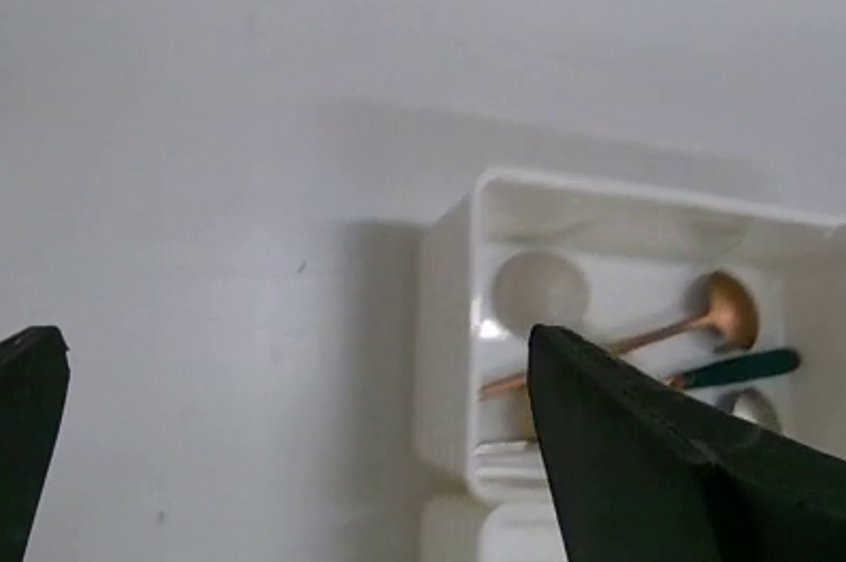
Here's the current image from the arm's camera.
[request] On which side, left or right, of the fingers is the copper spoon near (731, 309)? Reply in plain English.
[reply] Relative to the end effector, the copper spoon near (731, 309) falls on the right.
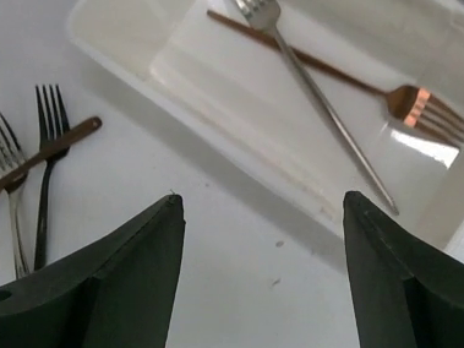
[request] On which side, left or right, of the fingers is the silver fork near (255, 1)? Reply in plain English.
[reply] Relative to the end effector, the silver fork near (255, 1) falls on the left.
